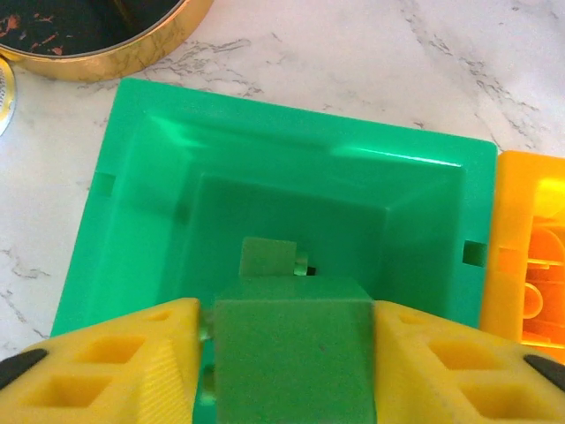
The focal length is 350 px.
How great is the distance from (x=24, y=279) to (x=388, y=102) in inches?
8.49

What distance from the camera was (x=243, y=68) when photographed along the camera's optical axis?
0.193 metres

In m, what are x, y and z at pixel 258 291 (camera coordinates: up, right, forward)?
(-0.022, -0.006, 0.092)

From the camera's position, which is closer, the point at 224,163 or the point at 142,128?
the point at 142,128

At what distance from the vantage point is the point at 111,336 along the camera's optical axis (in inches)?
2.82

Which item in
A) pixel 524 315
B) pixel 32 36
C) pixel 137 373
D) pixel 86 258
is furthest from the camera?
pixel 32 36

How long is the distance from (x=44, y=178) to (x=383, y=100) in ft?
0.624

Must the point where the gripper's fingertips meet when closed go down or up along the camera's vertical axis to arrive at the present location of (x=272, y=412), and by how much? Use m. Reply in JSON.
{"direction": "down", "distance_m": 0.017}

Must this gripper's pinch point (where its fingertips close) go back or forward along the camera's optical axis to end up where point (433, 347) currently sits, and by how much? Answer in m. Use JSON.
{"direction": "back", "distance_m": 0.026}

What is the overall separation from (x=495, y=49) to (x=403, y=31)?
0.173ft

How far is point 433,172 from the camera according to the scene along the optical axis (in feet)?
0.369

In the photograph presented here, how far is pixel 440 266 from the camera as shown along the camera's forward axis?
0.353 ft

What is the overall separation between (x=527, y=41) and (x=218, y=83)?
0.176 m

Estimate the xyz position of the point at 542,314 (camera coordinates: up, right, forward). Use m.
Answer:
(-0.040, 0.101, 0.132)

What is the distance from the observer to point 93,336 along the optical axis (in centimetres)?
7.1

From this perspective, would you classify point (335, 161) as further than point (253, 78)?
No

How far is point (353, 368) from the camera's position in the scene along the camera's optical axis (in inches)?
3.20

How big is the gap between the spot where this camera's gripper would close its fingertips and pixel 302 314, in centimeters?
1.5

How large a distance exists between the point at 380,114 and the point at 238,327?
0.489 feet

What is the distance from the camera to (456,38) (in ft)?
0.637

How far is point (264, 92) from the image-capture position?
0.191m

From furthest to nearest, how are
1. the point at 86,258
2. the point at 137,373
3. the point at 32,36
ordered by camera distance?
the point at 32,36, the point at 86,258, the point at 137,373

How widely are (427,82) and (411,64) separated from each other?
0.014 m

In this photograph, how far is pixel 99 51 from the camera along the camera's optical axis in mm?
175

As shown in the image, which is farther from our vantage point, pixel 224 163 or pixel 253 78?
pixel 253 78

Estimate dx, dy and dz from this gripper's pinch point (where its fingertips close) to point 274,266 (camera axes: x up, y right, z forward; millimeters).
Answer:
(10, -3, 28)

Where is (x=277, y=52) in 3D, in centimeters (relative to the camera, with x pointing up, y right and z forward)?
(8.9, -0.2, 19.4)
